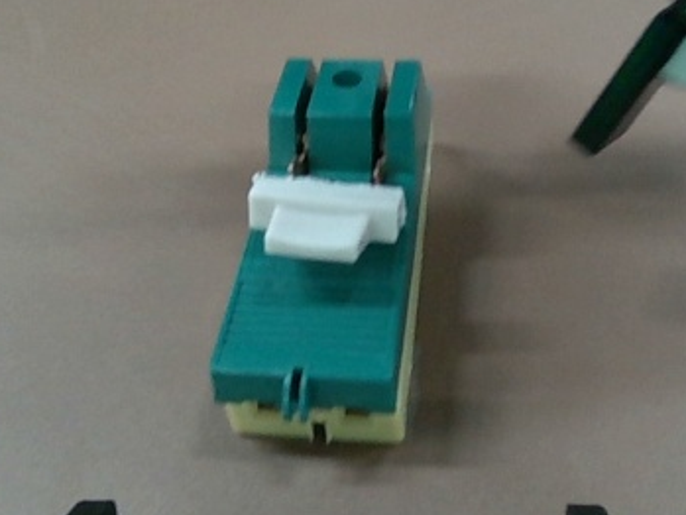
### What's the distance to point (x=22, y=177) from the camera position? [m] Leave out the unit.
0.277

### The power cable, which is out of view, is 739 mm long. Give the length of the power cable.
739 mm

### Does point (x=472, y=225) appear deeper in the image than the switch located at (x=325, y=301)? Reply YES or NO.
YES

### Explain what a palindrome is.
A palindrome is a word or phrase that reads the same forwards and backwards.

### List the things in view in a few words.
Knife switch, dark blurry object, gripper tips, tabletop

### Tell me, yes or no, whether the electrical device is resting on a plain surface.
Yes, it is resting on a plain surface.

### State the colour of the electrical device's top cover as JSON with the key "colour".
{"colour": "green"}

